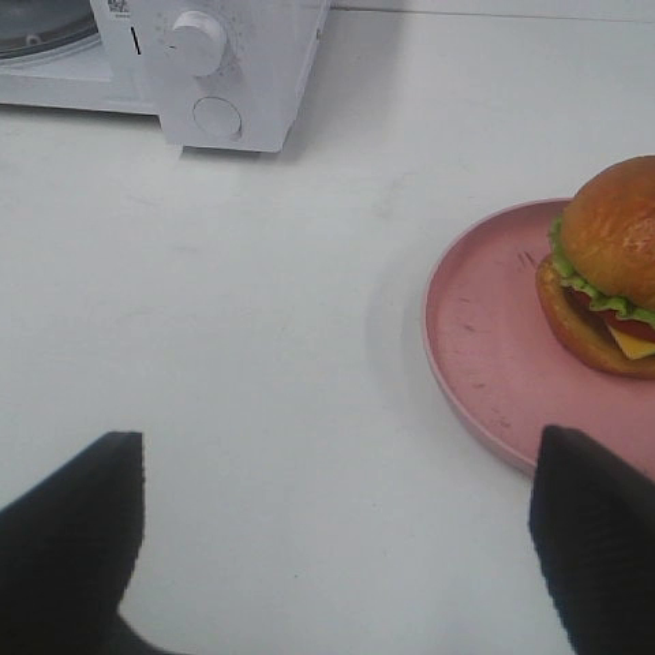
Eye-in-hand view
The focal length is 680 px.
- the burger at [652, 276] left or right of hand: Right
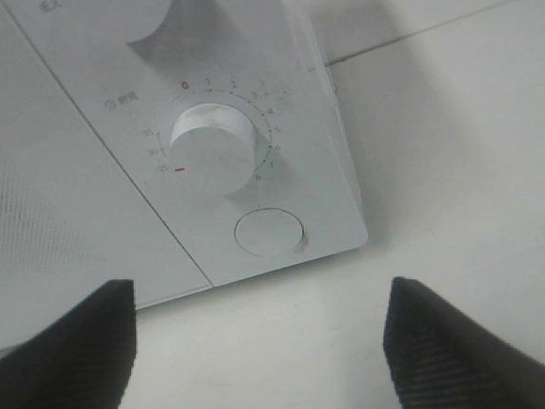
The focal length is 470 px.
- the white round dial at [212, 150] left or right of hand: Left
